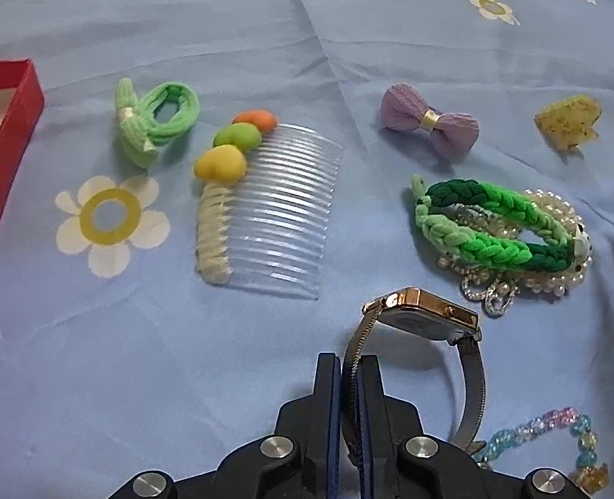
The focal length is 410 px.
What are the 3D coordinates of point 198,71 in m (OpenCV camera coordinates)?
(-0.056, -0.089, 0.190)

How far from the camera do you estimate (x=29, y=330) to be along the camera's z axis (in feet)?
0.406

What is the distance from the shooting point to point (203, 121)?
0.177m

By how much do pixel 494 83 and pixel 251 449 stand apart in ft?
0.852

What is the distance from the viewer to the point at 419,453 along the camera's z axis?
0.240 ft

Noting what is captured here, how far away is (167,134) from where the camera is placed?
15.4 centimetres

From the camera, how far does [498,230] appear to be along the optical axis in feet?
0.550

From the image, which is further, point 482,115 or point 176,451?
point 482,115

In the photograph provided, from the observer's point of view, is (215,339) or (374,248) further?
(374,248)

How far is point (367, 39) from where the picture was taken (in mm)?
226

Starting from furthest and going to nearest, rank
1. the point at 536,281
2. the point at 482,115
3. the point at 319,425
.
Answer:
the point at 482,115
the point at 536,281
the point at 319,425

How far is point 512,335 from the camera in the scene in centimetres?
15.9

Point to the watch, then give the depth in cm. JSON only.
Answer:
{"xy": [421, 314], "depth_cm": 12.7}

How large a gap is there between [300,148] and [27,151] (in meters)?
0.129

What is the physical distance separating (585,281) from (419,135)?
118mm

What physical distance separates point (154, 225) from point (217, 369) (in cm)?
6.0

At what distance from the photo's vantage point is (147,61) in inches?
7.38

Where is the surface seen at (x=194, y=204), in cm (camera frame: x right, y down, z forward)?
(-4.5, -1.8, 15.8)
